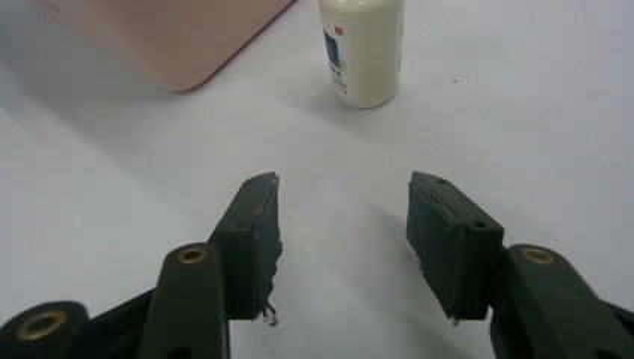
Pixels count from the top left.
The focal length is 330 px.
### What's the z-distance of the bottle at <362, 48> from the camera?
12.1 cm

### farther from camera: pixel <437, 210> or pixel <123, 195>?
Pixel <123, 195>

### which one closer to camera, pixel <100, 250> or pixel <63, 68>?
Pixel <100, 250>

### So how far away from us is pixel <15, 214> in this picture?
16.2 cm

